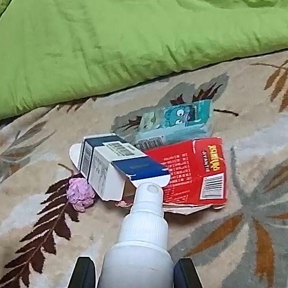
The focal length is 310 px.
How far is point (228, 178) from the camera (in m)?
0.241
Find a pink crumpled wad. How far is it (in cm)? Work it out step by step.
Pixel: (82, 194)
Edges: (68, 181), (91, 206)
Span in pixels = sqrt((91 - 68)^2 + (206 - 181)^2) = 34 px
Actual span ≈ 3.1 cm
Depth = focal length * actual span / span in pixels = 310 * 3.1 / 34 = 28.3 cm
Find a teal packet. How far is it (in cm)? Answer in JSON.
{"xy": [180, 118], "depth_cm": 29.9}
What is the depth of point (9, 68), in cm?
48.1
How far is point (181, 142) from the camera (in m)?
0.264
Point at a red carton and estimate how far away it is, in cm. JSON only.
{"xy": [194, 169], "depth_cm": 25.4}
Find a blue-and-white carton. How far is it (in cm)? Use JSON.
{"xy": [116, 164], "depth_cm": 24.0}
